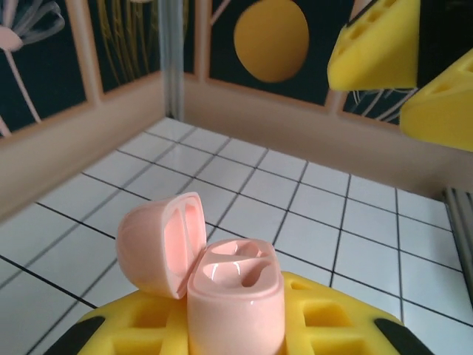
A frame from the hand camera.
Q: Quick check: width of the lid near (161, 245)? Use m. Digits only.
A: 0.022
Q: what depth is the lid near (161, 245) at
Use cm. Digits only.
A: 6.1
